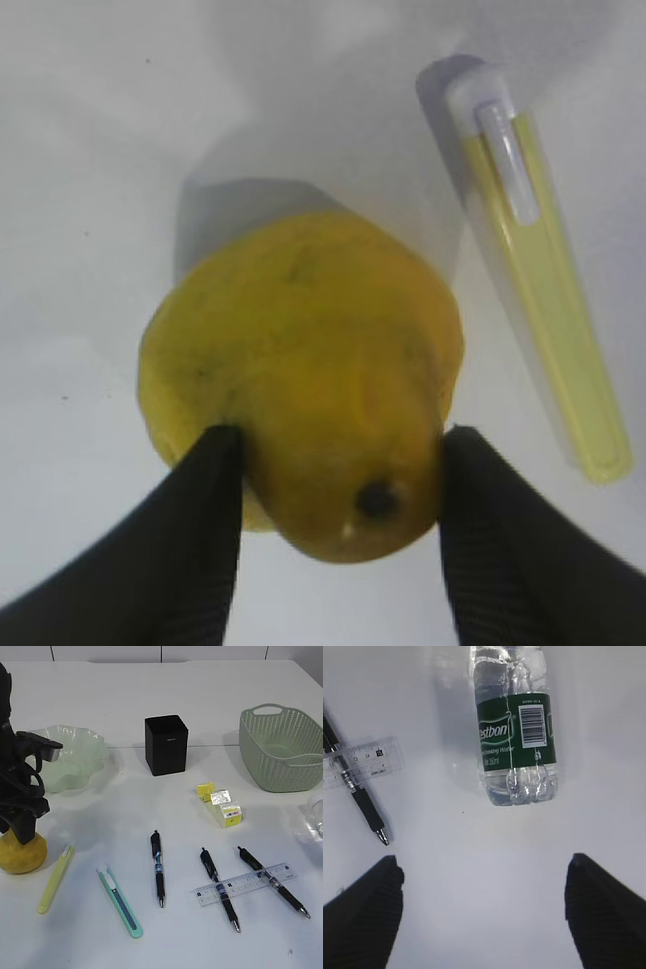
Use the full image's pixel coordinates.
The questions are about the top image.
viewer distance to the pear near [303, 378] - 0.111 metres.
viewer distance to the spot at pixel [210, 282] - 0.141 metres.
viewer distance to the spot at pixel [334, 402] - 0.107 metres.
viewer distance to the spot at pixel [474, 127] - 0.150 metres.
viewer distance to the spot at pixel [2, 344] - 0.184 metres.
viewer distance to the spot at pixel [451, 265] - 0.175 metres.
